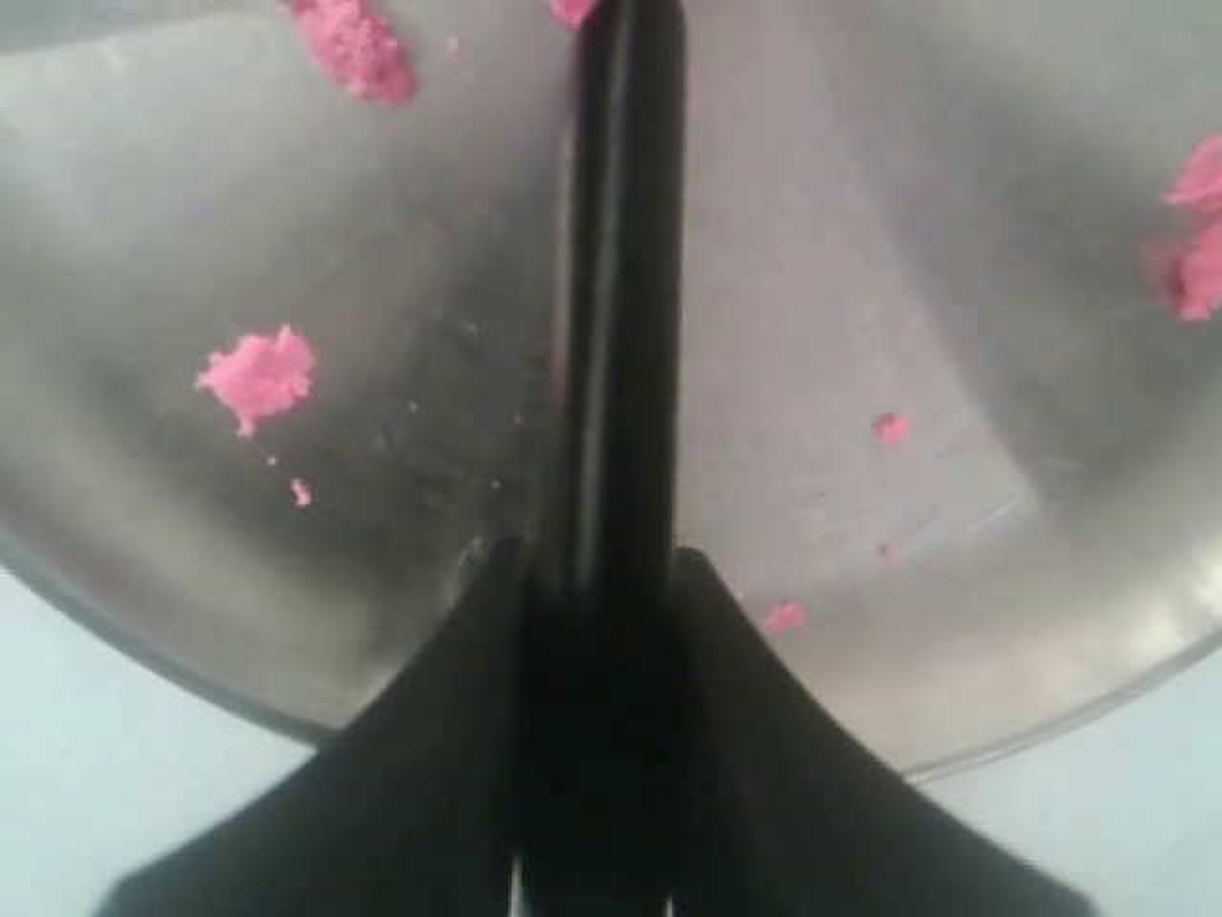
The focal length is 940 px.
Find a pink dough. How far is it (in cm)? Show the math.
Position in the image: (260, 377)
Edges: (221, 403), (306, 341)
Span in pixels = √((306 − 221)² + (403 − 341)²) = 105 px
Physical span ≈ 1.5 cm
Distance from the camera = focal length × physical span ÷ span in pixels = 940 × 1.5 ÷ 105 = 13.4 cm
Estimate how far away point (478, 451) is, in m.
0.137
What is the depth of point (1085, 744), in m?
0.165
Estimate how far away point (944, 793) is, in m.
0.163
